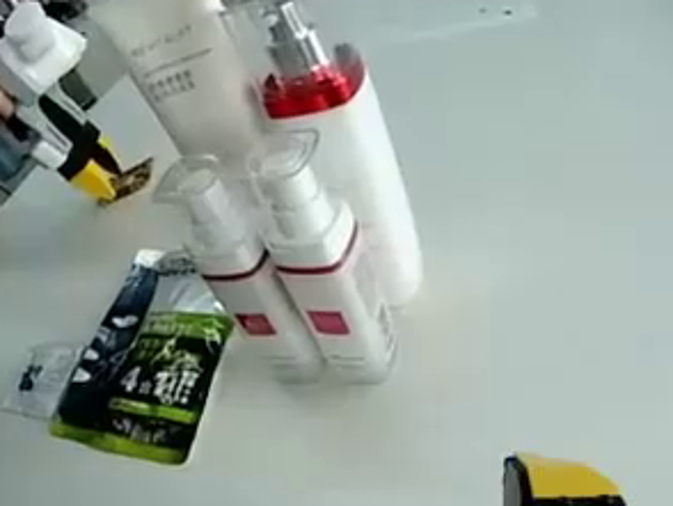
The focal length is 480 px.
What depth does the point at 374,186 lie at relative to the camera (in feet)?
0.648

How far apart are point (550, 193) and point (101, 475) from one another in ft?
0.987

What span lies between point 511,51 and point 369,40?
0.616 ft

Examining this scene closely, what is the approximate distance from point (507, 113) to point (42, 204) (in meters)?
0.536

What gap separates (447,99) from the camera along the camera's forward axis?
0.379 m

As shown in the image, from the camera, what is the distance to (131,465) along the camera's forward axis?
0.219 metres

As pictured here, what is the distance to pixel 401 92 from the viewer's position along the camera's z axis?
0.411 meters

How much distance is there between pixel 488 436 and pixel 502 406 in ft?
0.048

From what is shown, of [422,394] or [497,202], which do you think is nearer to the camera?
[422,394]

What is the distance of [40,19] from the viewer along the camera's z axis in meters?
0.301

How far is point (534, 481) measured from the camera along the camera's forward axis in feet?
0.299

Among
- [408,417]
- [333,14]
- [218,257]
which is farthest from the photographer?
[333,14]

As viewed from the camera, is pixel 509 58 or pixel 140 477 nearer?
pixel 140 477

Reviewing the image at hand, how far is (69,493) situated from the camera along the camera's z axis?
213 millimetres

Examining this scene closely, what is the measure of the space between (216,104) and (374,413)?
5.91 inches

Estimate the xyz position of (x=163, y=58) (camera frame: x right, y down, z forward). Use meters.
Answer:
(-0.068, -0.081, 0.178)

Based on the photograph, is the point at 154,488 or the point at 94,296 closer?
the point at 154,488

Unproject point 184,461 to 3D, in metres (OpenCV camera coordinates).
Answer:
(-0.071, 0.104, 0.214)

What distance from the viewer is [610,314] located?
0.662ft

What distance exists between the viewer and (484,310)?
22.9cm

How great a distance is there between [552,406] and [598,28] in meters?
0.392

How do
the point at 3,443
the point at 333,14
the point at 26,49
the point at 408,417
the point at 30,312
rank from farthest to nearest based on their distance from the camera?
the point at 333,14, the point at 30,312, the point at 26,49, the point at 3,443, the point at 408,417

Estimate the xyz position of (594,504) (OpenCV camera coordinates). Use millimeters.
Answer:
(56, 50, 80)
